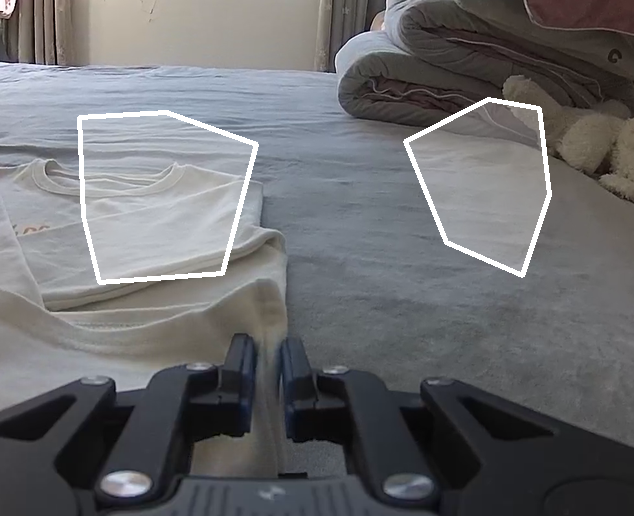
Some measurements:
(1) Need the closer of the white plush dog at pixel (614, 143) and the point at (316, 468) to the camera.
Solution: The point at (316, 468).
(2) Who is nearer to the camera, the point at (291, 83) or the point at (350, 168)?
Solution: The point at (350, 168).
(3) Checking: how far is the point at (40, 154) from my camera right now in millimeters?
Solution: 514 millimeters.
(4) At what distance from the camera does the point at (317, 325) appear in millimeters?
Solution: 256 millimeters.
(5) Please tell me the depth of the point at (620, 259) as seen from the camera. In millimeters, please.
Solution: 372 millimeters.
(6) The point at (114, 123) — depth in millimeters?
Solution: 675 millimeters.
